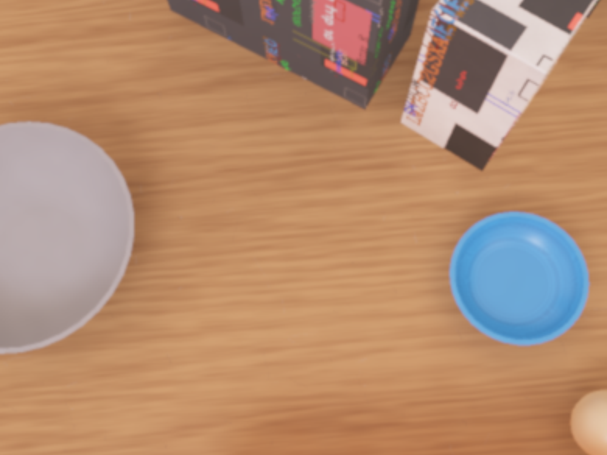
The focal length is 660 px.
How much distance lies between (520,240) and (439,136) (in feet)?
0.279

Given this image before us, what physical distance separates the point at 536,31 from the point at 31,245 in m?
0.327

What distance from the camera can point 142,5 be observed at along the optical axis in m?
0.488

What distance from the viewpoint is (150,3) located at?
19.24 inches

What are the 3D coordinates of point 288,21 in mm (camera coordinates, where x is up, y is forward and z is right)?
(125, 412, -9)

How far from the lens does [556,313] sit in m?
0.408

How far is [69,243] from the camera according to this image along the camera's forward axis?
432mm

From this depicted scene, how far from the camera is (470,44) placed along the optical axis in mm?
342

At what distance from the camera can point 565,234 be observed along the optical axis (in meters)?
0.414

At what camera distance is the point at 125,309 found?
42.2 centimetres

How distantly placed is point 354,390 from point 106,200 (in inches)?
7.84

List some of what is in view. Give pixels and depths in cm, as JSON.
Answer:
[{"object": "bowl", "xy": [519, 278], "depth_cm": 42.0}]

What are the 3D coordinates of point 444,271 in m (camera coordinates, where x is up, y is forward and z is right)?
(-0.029, 0.426, 0.090)

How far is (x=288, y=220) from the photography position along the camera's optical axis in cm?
43.8
